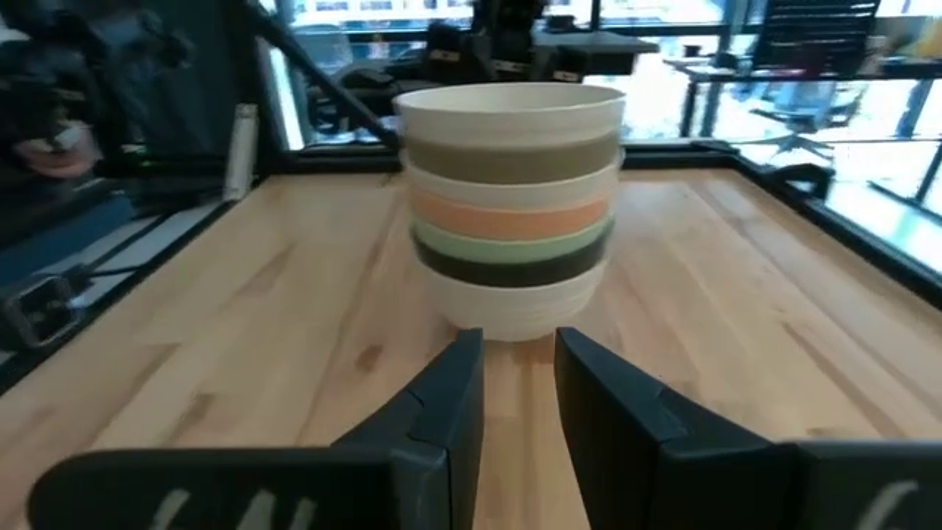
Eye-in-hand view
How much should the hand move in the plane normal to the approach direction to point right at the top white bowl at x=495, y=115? left 0.3 centimeters and up 4.1 centimeters
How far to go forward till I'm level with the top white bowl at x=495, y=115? 17.2 centimeters
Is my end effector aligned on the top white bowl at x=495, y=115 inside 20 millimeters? no
